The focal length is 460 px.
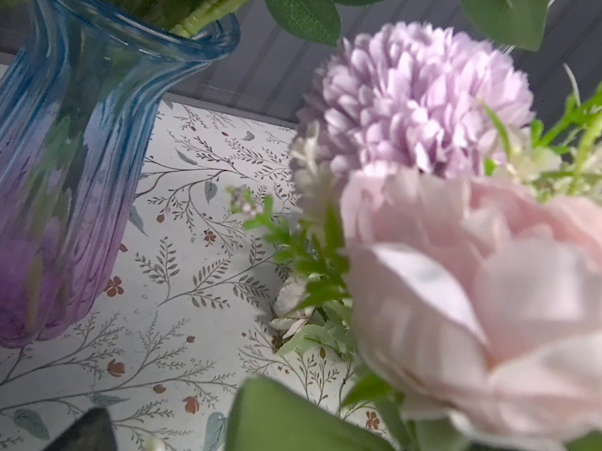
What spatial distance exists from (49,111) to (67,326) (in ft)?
0.472

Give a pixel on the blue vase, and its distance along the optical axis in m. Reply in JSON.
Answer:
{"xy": [53, 171], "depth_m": 0.238}

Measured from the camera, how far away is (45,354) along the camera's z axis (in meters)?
0.310

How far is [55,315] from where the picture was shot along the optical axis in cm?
29.3

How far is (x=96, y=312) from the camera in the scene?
34.4cm

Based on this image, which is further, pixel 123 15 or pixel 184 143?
pixel 184 143

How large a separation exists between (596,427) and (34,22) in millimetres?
231

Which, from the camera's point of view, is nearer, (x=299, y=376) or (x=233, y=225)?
(x=299, y=376)

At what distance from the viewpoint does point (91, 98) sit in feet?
0.701

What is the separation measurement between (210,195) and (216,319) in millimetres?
138

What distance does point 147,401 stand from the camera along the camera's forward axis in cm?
32.6

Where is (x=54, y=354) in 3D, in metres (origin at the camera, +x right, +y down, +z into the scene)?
(-0.153, 0.073, 0.313)

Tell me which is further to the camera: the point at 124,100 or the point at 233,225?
the point at 233,225

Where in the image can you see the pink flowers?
(498, 312)

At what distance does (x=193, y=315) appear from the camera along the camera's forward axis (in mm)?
387

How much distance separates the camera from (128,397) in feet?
1.052

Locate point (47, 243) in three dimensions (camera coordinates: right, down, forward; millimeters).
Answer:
(-133, 7, 258)

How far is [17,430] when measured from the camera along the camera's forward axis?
0.279 m

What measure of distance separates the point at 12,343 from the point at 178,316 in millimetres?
114
